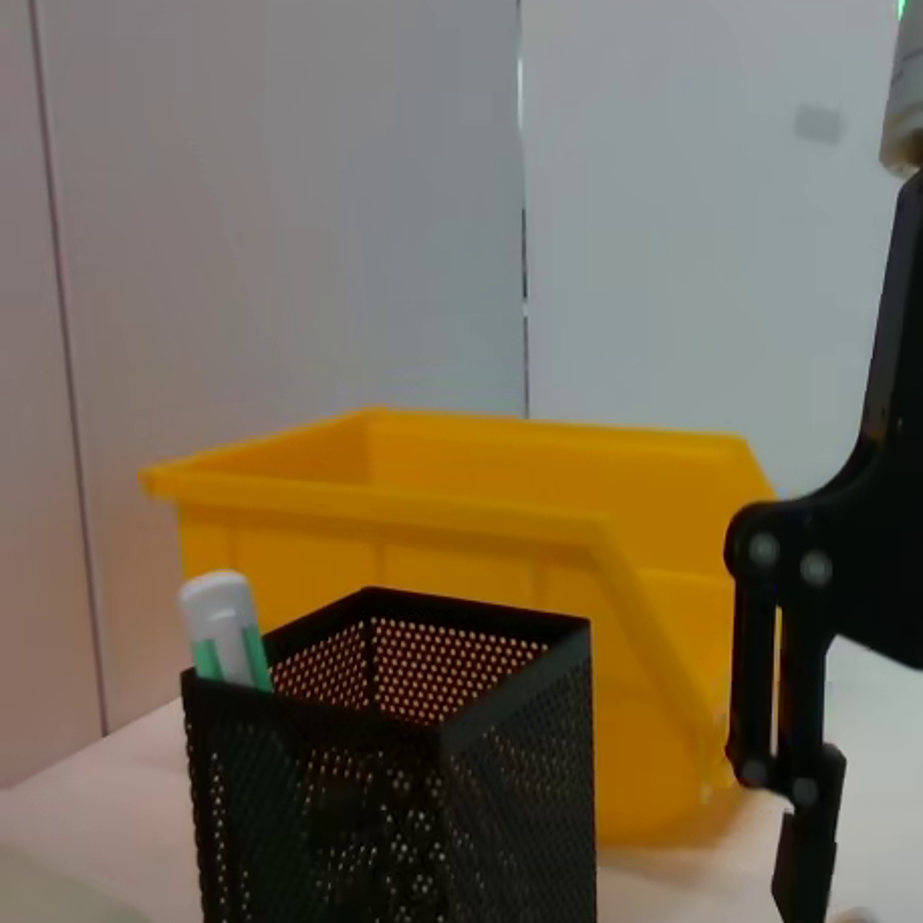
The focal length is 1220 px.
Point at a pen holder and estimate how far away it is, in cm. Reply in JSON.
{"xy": [406, 799], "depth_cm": 26.2}
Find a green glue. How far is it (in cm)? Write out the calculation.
Position in the image: (228, 633)
Endpoints: (210, 572), (235, 685)
Size in pixels = sqrt((235 - 210)**2 + (685 - 572)**2) = 116 px
True size ~ 2.6 cm
Distance from the camera = focal length * true size / size in pixels = 1220 * 2.6 / 116 = 27.3 cm
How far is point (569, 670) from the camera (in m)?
0.31
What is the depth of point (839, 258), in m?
0.79
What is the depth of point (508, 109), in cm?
81.3
